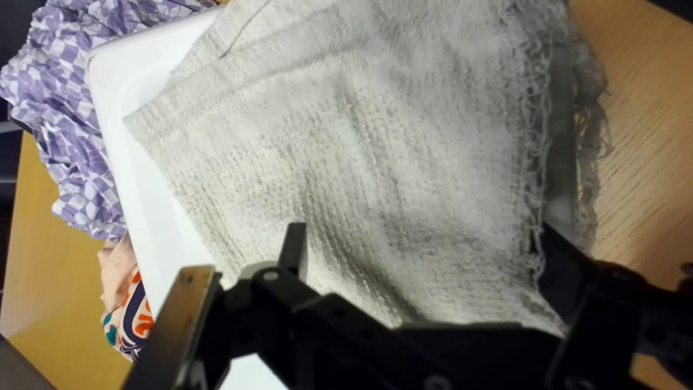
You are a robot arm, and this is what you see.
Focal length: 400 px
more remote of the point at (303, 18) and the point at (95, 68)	the point at (95, 68)
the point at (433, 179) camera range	175 millimetres
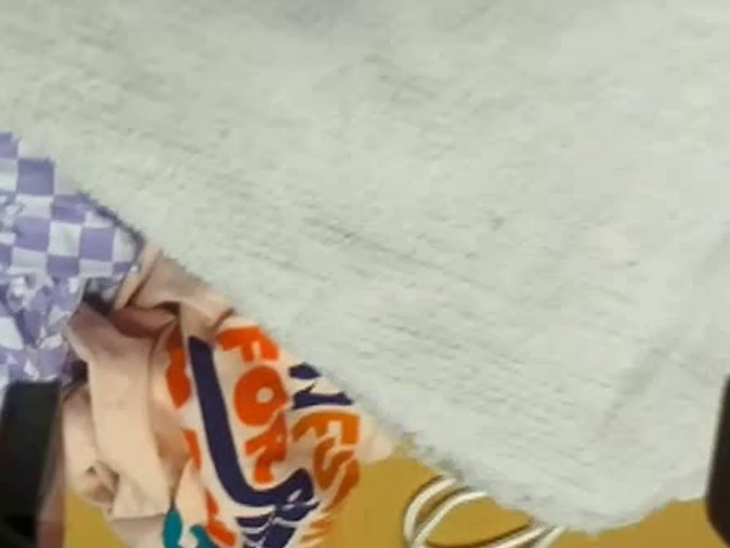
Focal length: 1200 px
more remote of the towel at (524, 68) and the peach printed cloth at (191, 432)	the peach printed cloth
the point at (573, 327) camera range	421 millimetres
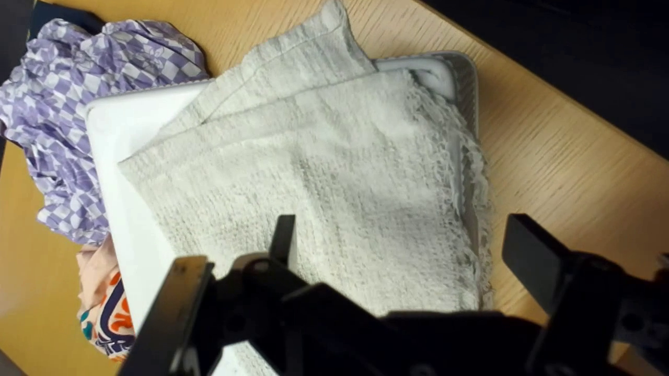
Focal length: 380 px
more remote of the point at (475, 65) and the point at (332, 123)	the point at (475, 65)
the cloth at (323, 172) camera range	224 millimetres
